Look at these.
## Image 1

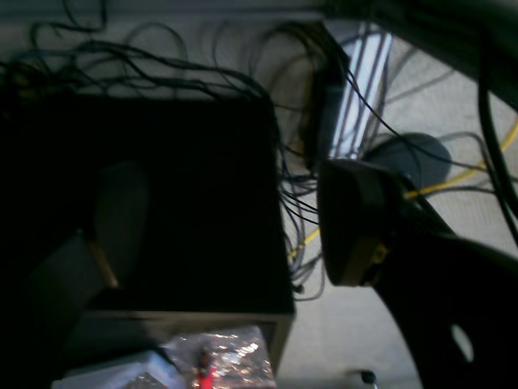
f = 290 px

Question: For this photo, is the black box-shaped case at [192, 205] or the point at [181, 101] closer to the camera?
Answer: the black box-shaped case at [192, 205]

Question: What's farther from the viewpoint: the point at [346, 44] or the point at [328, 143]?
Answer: the point at [328, 143]

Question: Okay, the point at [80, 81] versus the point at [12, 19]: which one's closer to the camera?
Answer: the point at [12, 19]

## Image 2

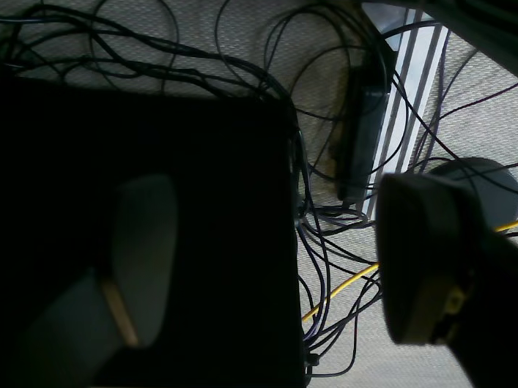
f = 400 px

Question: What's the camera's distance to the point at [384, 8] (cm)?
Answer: around 53.0 centimeters

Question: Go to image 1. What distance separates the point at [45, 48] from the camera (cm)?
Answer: around 54.4 centimeters

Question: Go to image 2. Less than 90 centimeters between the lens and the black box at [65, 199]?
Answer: yes

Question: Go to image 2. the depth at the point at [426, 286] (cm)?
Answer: around 7.6 centimeters

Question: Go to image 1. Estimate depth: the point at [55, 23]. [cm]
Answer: around 51.3 centimeters

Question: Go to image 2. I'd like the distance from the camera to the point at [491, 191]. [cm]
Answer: around 67.3 centimeters

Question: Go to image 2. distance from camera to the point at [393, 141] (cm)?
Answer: around 62.2 centimeters

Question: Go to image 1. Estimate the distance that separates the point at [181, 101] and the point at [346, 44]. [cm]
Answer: around 33.2 centimeters

